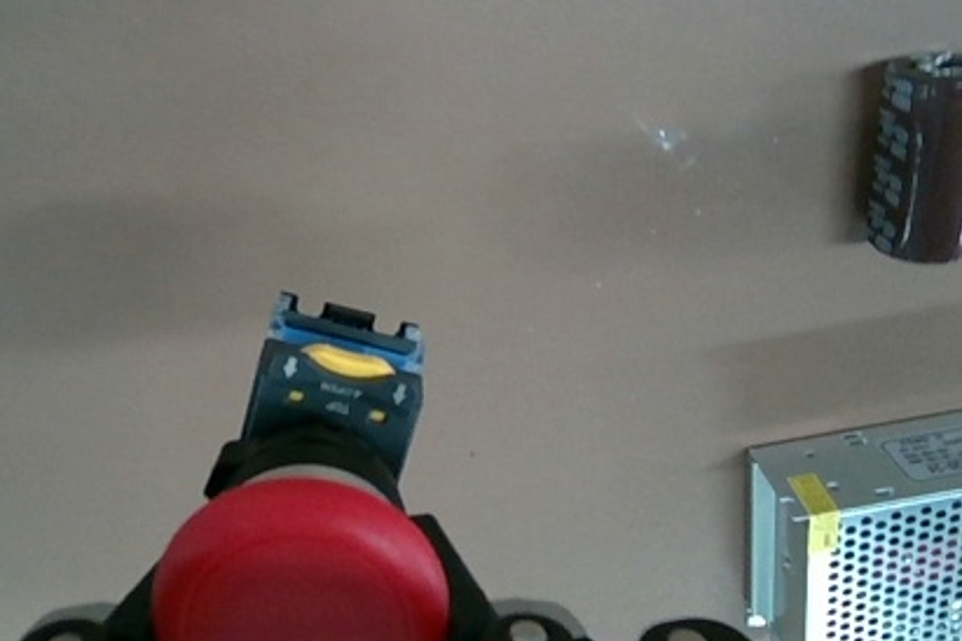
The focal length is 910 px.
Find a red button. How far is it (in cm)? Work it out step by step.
Position in the image: (303, 600)
Endpoints: (155, 605), (448, 605)
Size in pixels = 448 - 155 = 293 px
Real size ≈ 3.9 cm
Depth = focal length · real size / size in pixels = 910 · 3.9 / 293 = 12.1 cm
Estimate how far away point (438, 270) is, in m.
0.305
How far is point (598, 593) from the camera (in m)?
0.371
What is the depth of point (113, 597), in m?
0.358
